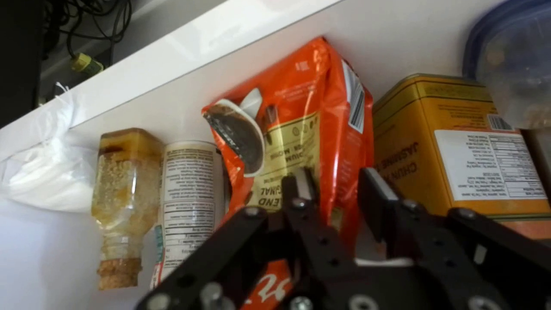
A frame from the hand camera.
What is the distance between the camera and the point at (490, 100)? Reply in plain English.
Around 8.4 in.

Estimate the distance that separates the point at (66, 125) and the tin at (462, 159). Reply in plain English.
I'd say 11.4 in.

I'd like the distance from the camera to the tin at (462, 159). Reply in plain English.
Approximately 7.5 in.

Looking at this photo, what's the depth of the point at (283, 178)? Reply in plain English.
It's 6.2 in away.

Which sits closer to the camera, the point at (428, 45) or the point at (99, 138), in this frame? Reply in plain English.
The point at (428, 45), it seems.

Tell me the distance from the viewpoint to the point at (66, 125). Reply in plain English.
10.0 in or so.

